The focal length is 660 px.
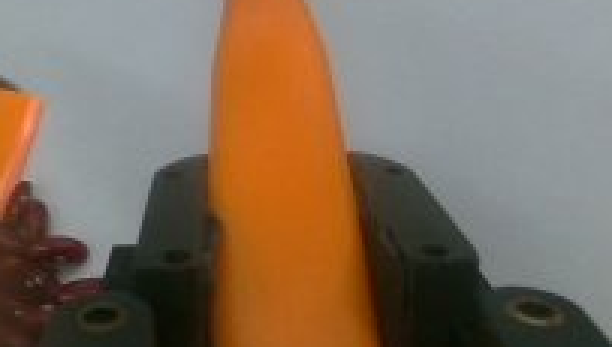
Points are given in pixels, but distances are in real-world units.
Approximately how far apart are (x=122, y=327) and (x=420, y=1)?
20.9 centimetres

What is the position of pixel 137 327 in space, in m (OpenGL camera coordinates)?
(-0.018, -0.016, -0.067)

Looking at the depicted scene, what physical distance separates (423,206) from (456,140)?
11.5cm

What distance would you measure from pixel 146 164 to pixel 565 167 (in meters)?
0.121

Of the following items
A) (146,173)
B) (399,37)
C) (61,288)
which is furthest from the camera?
(399,37)

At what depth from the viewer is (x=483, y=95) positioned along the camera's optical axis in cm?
21.8

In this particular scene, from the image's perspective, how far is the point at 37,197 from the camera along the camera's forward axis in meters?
0.176

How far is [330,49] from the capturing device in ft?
0.749

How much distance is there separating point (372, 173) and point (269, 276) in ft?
0.099

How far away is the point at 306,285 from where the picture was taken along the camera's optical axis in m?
0.086

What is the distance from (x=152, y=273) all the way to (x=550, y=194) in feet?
0.472

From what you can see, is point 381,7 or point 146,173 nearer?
point 146,173

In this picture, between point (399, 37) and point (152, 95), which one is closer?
point (152, 95)

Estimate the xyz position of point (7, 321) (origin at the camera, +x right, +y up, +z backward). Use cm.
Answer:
(-6.9, -3.4, -14.4)

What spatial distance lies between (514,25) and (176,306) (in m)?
0.202

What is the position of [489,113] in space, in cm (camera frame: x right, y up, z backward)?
(5.6, 1.9, -21.2)

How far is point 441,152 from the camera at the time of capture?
0.199m

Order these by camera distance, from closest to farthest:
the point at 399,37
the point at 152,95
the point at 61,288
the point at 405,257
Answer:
the point at 405,257, the point at 61,288, the point at 152,95, the point at 399,37

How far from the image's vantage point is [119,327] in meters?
0.067

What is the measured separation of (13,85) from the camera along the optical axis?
20.5 cm

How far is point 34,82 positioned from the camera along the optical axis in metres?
0.207

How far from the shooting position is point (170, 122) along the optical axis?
0.199 m
